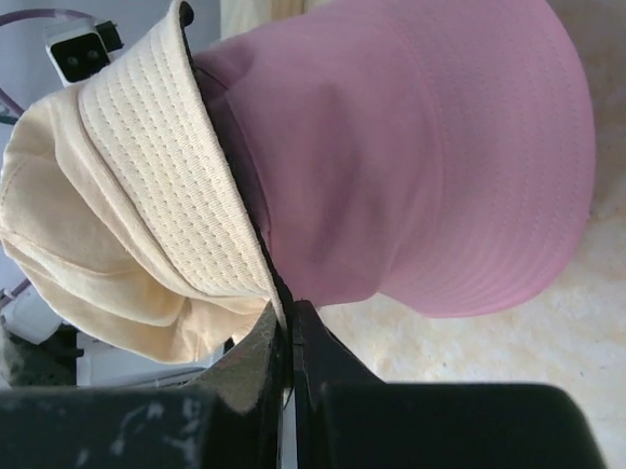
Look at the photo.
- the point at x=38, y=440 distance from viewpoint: 0.030 m.
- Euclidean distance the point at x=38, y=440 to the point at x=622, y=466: 0.358 m.
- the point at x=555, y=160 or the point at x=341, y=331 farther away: The point at x=341, y=331.
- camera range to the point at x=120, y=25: 0.708 m.
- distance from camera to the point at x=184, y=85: 0.130 m.
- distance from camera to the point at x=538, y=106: 0.186 m.
